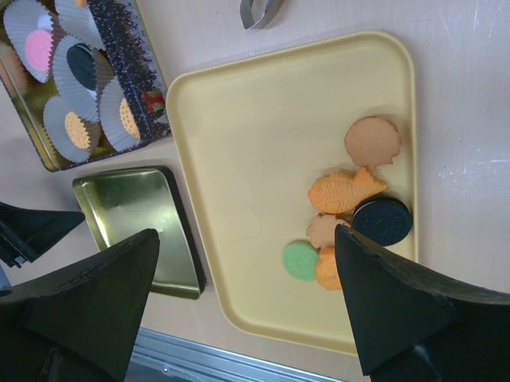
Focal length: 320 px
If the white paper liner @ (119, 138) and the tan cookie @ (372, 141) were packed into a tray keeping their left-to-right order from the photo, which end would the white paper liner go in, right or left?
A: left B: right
A

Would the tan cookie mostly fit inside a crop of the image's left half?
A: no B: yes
A

